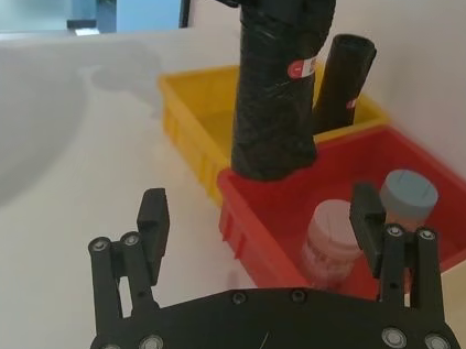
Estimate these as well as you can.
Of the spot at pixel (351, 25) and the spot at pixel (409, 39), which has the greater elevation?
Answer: the spot at pixel (409, 39)
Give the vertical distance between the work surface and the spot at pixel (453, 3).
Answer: approximately 202 mm
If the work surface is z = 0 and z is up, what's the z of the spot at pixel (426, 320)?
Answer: approximately 275 mm
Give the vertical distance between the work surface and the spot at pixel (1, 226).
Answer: approximately 0 mm
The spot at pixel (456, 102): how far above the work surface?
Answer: approximately 113 mm
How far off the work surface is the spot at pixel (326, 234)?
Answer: approximately 84 mm
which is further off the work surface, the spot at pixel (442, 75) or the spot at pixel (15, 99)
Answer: the spot at pixel (442, 75)
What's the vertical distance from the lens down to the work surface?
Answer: approximately 361 mm
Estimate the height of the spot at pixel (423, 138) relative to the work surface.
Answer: approximately 55 mm
